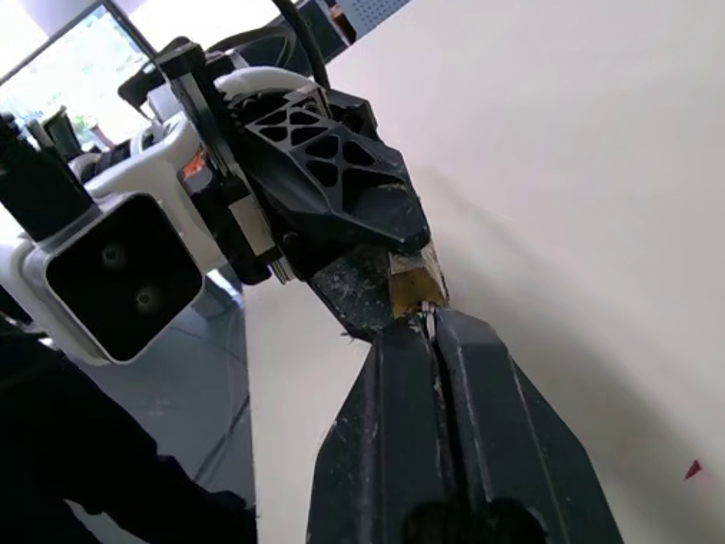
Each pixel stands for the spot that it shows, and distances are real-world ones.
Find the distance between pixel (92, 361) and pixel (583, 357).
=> 16.7 cm
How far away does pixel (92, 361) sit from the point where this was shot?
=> 15.6 cm
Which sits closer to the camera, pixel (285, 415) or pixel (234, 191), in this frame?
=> pixel (234, 191)
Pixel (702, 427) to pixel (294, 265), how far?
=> 13.5 cm
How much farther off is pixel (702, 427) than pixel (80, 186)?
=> 2.7 cm
